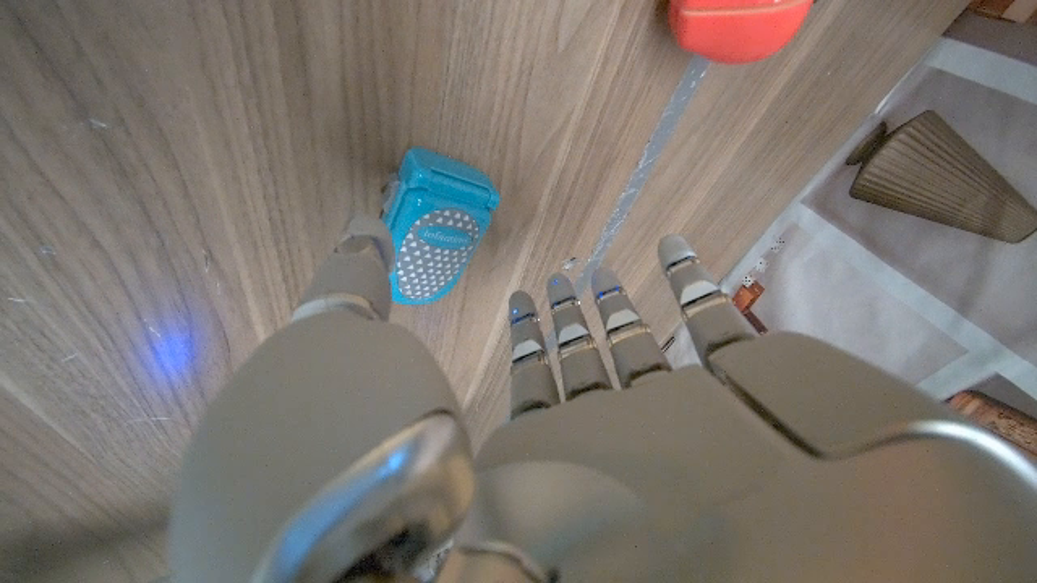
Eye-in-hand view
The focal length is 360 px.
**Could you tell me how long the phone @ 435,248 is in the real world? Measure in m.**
From one end to the other, the phone @ 435,248 is roughly 0.080 m.

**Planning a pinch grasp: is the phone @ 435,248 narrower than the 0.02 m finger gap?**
nope

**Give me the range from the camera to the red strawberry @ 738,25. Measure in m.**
Looking through the camera, the red strawberry @ 738,25 is about 0.158 m away.

